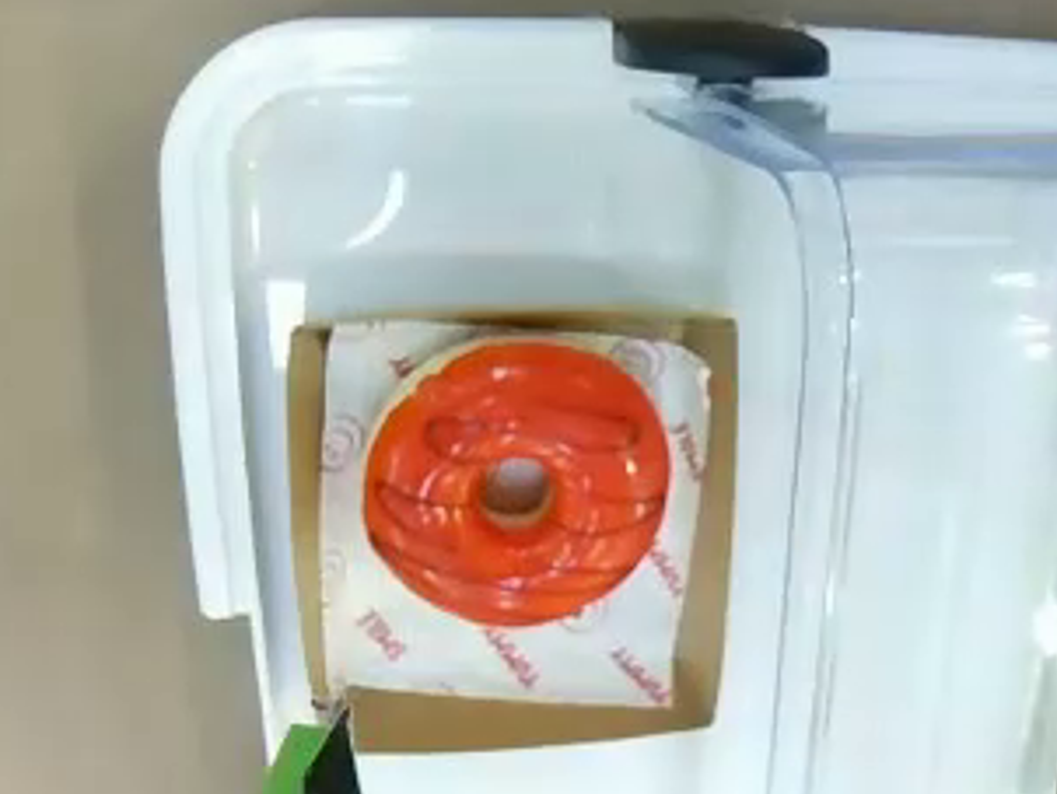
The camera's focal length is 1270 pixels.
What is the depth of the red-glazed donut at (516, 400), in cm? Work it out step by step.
True size ≈ 8.8 cm
Edge pixels: (365, 482), (666, 482)
Size in pixels = 666 - 365 = 301 px
Distance from the camera = focal length · true size / size in pixels = 1270 · 8.8 / 301 = 37.1 cm
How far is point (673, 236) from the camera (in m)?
0.377
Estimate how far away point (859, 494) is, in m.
0.422
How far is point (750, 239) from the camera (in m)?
0.383
